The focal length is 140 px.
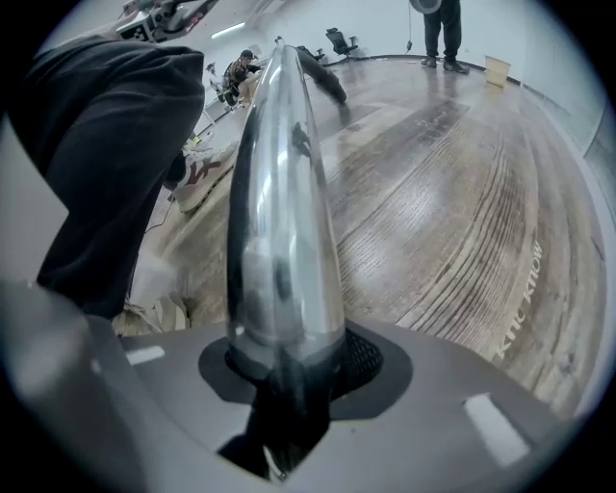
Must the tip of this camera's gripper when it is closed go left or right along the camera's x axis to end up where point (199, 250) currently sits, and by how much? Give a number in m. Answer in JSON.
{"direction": "left", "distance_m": 0.220}

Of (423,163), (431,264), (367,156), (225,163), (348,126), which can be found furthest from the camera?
(225,163)

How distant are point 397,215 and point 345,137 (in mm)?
218

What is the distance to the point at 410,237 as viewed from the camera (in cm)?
14.3

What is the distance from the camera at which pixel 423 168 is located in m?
0.168

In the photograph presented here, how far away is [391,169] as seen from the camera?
0.615ft

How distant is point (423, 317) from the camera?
109 millimetres

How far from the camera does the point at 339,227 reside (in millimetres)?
182

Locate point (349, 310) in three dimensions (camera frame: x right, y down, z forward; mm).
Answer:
(45, 71, 139)

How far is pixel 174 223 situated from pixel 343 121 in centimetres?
60.6

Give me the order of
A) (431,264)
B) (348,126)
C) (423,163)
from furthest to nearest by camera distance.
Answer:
1. (348,126)
2. (423,163)
3. (431,264)

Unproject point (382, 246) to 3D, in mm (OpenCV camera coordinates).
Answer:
(86, 6, 153)

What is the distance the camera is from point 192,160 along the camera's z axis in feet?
1.020

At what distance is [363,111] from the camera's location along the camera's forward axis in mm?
308

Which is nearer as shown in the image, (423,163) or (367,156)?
(423,163)

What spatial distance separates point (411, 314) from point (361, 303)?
0.167 ft

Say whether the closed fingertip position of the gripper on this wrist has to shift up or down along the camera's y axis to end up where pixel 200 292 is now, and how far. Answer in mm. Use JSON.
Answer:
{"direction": "down", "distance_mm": 37}

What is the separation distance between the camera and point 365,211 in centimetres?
17.7

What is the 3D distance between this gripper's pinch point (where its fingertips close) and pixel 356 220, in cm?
12.6

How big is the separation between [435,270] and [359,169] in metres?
0.175

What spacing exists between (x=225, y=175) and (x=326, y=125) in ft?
1.044

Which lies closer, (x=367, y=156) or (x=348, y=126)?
(x=367, y=156)

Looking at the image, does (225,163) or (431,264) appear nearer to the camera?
(431,264)

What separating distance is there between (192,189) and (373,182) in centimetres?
45.9

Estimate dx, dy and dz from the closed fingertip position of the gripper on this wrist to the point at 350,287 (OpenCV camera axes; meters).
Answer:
(0.054, -0.004, 0.041)

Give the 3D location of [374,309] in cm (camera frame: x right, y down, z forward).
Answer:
(6.8, 6.7, 13.0)

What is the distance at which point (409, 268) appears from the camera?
5.21 inches
